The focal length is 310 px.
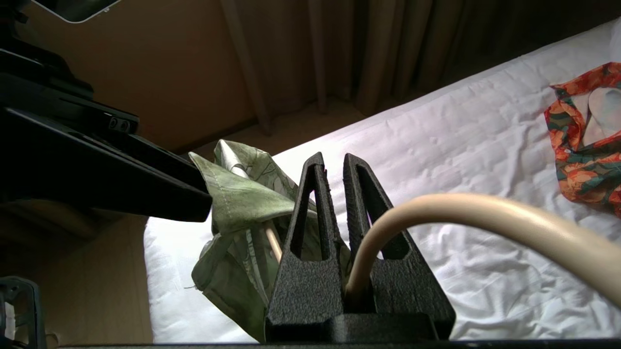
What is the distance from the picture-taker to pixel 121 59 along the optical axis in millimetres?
1224

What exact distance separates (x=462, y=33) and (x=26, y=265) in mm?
2299

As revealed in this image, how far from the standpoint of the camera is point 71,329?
3.803 ft

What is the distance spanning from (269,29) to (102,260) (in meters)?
1.308

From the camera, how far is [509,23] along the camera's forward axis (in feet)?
5.118

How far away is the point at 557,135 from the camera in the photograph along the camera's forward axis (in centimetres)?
73.9

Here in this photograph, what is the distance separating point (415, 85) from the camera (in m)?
1.727

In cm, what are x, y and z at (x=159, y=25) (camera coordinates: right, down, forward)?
(-60.0, -60.0, 121.9)

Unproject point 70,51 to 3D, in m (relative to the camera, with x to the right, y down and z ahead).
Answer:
(-0.886, -0.462, 1.125)

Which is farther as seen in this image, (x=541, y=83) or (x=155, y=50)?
(x=155, y=50)

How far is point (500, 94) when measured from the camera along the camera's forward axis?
33.09 inches

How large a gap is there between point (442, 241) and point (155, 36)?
50.56 inches

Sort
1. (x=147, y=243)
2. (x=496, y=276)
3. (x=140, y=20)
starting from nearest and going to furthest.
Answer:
(x=496, y=276), (x=147, y=243), (x=140, y=20)

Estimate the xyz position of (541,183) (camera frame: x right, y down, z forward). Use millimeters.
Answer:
(526, 16, 698)

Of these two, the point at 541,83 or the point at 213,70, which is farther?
the point at 213,70

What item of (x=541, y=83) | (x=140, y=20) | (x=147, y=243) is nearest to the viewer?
(x=147, y=243)

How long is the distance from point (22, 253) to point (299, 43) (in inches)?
63.49

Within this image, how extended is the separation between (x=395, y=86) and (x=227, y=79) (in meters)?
0.892

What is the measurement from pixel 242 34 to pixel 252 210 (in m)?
1.486

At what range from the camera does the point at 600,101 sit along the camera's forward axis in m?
0.728

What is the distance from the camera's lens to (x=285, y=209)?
0.152 metres

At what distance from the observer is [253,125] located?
6.217 feet
